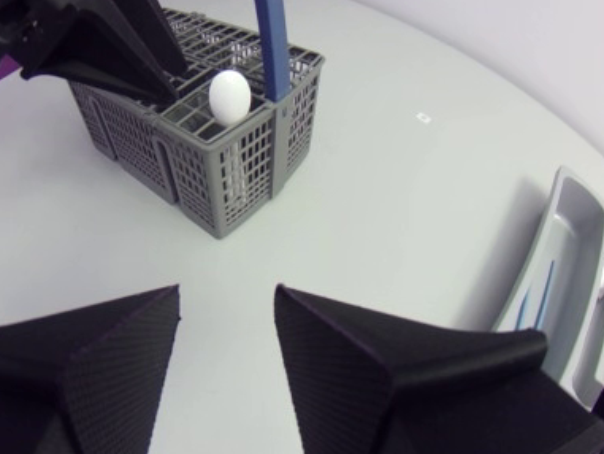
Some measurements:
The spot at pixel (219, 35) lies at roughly 299 mm from the camera.
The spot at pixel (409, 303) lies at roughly 300 mm from the camera.
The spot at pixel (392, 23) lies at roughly 615 mm from the camera.
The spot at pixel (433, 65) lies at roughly 530 mm from the camera.
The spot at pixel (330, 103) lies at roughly 440 mm from the camera.
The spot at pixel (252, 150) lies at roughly 261 mm from the camera.
